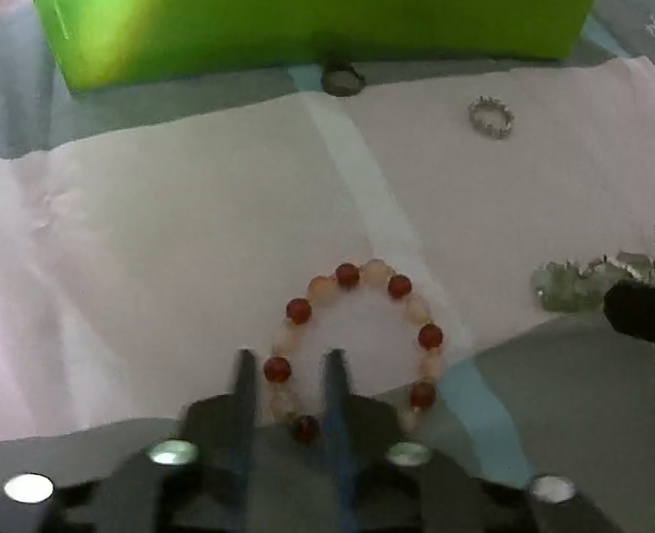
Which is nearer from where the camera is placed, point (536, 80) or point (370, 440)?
point (370, 440)

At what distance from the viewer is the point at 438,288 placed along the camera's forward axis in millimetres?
156

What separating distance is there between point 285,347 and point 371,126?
0.102m

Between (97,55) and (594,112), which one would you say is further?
(594,112)

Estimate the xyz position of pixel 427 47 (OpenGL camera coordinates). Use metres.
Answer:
(0.051, 0.107, -0.213)

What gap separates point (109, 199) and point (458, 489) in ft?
0.506

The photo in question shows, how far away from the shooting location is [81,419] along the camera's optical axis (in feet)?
0.403

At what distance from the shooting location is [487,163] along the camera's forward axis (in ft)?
0.613

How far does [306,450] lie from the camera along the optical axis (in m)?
0.127

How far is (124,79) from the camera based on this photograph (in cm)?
19.3

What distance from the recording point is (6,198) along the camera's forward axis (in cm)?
15.6

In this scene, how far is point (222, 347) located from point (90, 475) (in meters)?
0.057

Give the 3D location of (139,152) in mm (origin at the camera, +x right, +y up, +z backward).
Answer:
(-76, 46, -178)

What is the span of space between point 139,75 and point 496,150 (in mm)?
164

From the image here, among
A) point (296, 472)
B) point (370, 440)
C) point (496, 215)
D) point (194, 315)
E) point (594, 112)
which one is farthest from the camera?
point (594, 112)

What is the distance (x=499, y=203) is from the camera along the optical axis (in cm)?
17.6

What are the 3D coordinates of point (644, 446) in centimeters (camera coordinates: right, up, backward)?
(11.2, -6.3, -13.0)

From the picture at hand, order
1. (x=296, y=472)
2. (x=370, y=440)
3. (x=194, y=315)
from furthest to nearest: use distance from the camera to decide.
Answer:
(x=194, y=315) > (x=296, y=472) > (x=370, y=440)

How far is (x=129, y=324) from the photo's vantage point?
141 mm

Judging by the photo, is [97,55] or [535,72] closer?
[97,55]

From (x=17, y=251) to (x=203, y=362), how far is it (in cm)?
8.1

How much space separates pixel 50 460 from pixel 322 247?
11.2 cm

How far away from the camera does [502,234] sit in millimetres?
169
